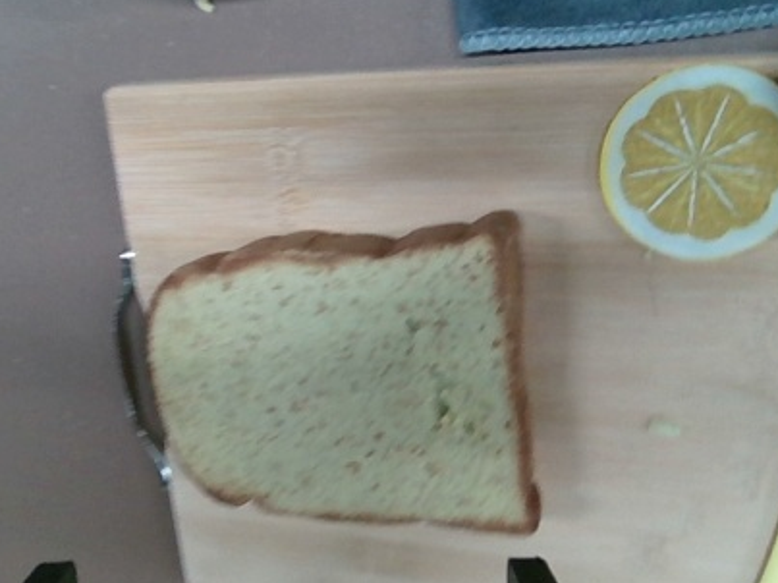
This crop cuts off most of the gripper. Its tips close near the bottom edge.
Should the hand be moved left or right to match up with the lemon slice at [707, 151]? Right
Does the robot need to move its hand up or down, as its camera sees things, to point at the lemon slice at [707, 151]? Up
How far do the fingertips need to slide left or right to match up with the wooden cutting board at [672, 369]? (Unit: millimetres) 122 millimetres to the right
